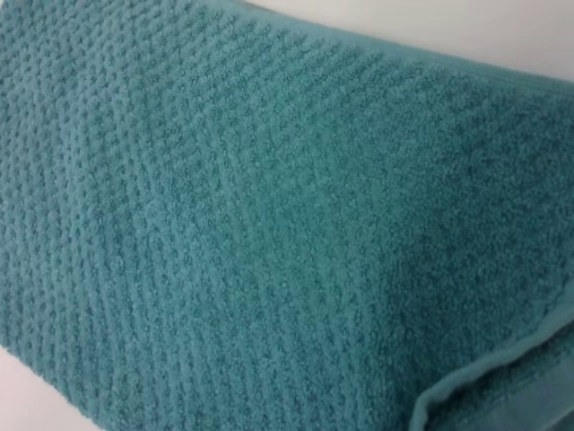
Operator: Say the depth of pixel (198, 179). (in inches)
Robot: 8.9
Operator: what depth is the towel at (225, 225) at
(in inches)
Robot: 8.7
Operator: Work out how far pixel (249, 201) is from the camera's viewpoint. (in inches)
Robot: 8.6
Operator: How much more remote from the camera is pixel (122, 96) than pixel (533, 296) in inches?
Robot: 2.4
